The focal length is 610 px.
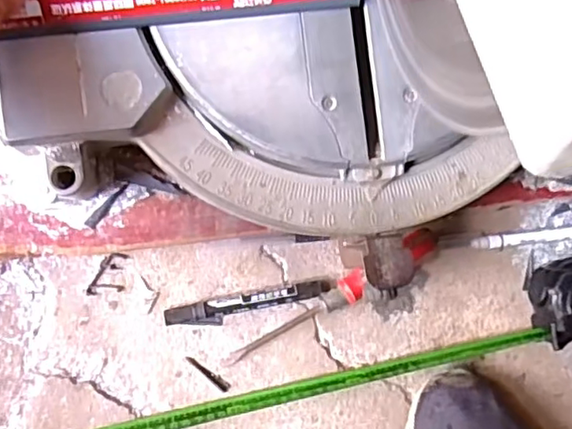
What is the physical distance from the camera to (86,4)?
362 millimetres

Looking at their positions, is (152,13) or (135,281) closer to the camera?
(152,13)

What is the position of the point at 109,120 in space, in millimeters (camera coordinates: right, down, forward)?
(-114, -60, 380)

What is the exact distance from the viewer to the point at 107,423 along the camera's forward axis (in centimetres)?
48.4

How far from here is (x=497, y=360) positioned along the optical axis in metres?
0.552

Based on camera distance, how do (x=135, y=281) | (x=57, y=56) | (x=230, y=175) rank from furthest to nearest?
(x=135, y=281), (x=230, y=175), (x=57, y=56)

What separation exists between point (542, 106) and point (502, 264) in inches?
14.04

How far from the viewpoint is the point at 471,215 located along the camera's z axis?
54.3 cm

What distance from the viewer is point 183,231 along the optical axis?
461 mm

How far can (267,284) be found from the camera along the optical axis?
504 mm

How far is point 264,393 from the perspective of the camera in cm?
50.1

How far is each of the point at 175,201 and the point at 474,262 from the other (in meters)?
0.264

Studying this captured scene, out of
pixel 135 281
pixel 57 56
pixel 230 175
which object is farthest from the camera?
pixel 135 281

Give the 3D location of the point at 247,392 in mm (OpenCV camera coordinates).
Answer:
(-34, 145, 506)

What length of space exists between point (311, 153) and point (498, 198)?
194 mm

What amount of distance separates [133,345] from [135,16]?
25.7cm

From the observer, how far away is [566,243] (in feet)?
1.821

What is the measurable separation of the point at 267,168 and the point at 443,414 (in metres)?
0.250

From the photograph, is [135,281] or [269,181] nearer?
[269,181]

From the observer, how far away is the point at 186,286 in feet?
1.620

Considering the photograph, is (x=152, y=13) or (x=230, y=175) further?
(x=230, y=175)

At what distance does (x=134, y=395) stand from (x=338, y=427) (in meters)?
0.172

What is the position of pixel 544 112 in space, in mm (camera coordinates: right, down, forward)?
(86, -35, 213)
